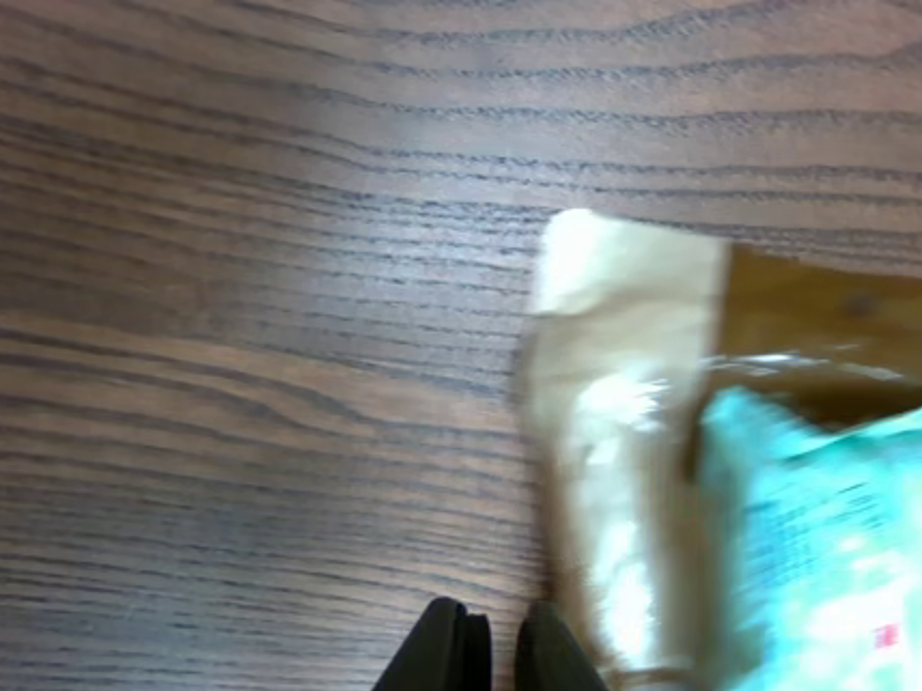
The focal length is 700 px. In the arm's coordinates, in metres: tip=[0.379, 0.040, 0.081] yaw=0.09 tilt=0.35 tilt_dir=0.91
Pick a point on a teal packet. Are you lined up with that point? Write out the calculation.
Teal packet: at (912, 646)
Spot straight below the gripper: (402, 453)
Error right in the image ≈ 0.101 m
Error up in the image ≈ -0.031 m
Image right, in the arm's axes = (cos(yaw), sin(yaw)) = (cos(0.09), sin(0.09)) = (0.996, 0.090)
Image up, in the arm's axes = (-sin(yaw), cos(yaw)) = (-0.090, 0.996)
Move = error right * image right + error up * image up = 0.101 * (0.996, 0.090) + (-0.031) * (-0.090, 0.996) = (0.103, -0.022) m
Goal = tip + move = (0.379, 0.040) + (0.103, -0.022) = (0.482, 0.018) m
Distance to move = sqrt(0.103^2 + (-0.022)^2) = 0.105 m
Lined up (within 0.02 m)? 0.105 >= 0.02, so no
